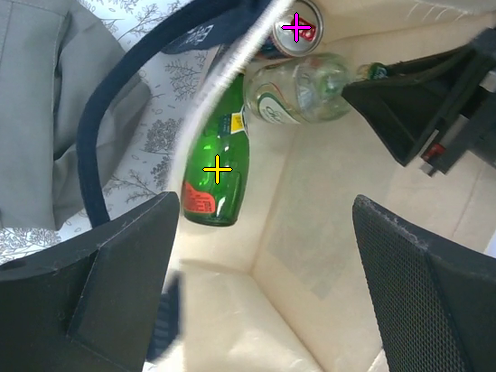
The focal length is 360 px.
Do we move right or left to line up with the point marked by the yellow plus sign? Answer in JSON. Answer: {"estimate": "left"}
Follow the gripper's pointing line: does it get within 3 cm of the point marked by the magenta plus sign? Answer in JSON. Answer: {"estimate": false}
